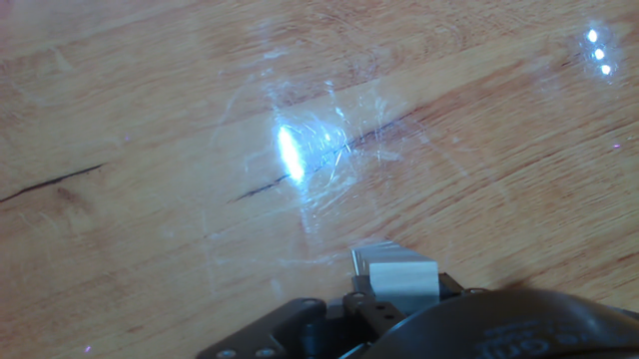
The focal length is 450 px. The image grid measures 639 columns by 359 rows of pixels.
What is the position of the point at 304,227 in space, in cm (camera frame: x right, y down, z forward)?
(-1.7, 3.6, 34.7)

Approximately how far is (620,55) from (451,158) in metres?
0.157

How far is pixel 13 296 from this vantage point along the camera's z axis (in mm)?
344

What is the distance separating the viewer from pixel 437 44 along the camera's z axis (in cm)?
35.8

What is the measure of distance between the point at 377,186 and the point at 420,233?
0.160 feet

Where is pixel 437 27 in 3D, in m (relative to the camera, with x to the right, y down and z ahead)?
(0.089, -0.122, 0.359)

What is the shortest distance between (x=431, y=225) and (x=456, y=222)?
0.019 m

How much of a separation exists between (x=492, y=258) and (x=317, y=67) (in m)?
0.201

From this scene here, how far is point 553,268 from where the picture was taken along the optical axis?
0.343 m

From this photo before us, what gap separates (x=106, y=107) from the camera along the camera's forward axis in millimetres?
356

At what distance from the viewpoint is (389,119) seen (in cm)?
35.4

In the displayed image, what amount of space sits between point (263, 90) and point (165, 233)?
135 millimetres

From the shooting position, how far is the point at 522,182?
0.349 metres

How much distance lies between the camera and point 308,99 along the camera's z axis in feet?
1.167

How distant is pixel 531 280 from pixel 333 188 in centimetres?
16.5

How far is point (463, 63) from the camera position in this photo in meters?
0.356

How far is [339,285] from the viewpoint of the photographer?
344mm

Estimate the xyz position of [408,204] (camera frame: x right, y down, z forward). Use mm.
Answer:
(64, 18, 348)
